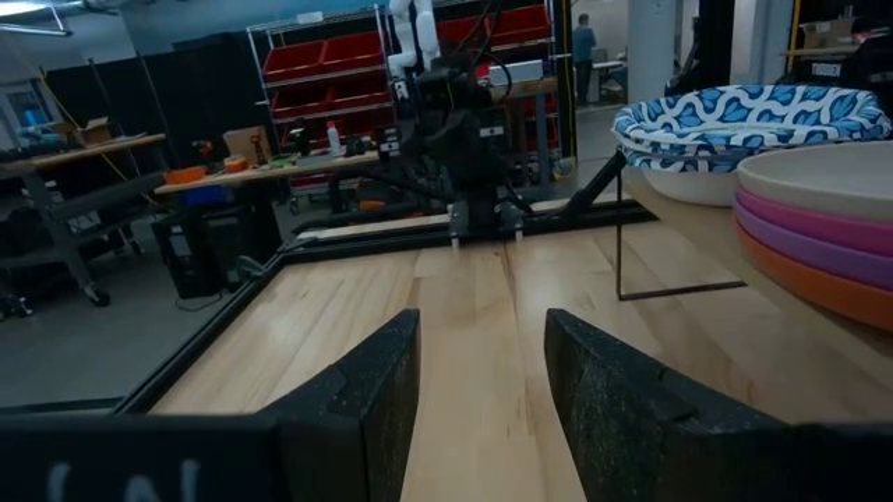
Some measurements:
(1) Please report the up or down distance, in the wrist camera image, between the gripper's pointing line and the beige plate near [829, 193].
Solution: Moving 2.0cm up aligns it.
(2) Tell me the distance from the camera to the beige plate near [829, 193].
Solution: 16.9cm.
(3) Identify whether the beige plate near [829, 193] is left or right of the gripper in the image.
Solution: I'd say right.
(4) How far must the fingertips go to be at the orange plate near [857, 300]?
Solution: Estimated at 16.0cm.
